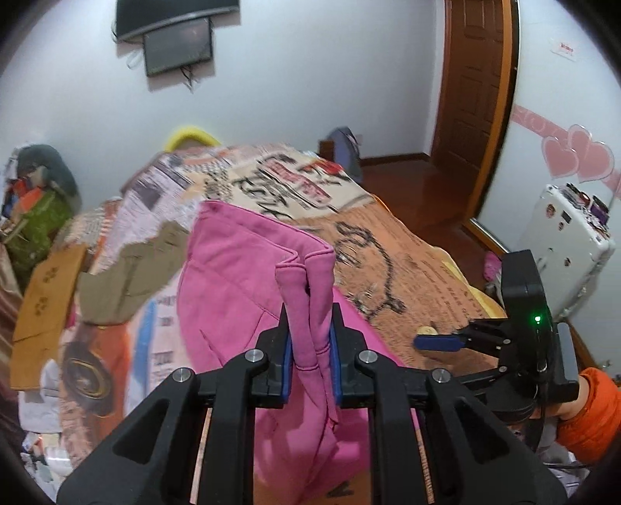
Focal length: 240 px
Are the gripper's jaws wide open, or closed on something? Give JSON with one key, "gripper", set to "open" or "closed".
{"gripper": "closed"}

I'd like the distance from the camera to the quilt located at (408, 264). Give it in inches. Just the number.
14.9

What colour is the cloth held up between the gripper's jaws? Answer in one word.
Pink

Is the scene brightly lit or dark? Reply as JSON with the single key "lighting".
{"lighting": "bright"}

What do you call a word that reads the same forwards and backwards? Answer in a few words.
A palindrome

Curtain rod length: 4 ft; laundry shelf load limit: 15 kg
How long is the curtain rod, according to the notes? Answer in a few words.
4 ft

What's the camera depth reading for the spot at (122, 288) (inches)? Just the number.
14.3

